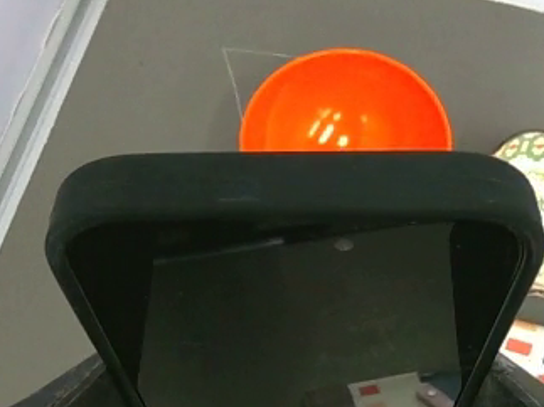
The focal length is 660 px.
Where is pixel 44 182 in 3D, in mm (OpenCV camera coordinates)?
(-142, -12, 420)

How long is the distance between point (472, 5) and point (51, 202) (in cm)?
30.5

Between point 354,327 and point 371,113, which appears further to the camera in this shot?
point 371,113

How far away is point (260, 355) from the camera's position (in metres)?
0.115

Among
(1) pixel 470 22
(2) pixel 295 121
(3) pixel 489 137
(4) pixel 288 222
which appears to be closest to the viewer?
(4) pixel 288 222

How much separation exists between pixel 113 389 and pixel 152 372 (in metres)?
0.012

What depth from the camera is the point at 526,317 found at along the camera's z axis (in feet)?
1.208

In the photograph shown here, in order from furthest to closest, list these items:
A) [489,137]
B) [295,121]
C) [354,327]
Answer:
[489,137] → [295,121] → [354,327]

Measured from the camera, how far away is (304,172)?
8.6 cm

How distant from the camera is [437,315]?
10.3 cm

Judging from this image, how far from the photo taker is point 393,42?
17.59 inches

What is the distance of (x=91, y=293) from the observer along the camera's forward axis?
0.323 ft

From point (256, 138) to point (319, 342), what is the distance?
261mm

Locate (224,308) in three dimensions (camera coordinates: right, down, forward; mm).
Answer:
(-7, 17, 103)

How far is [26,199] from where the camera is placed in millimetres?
416

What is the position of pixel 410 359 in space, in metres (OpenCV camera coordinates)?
(0.025, 0.028, 0.115)

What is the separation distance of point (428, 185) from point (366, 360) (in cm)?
4.4

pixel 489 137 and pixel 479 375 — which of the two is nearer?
pixel 479 375

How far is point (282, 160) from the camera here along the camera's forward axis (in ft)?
0.288

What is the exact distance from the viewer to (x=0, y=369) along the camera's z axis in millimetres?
375

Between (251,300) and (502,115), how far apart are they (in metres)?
0.361
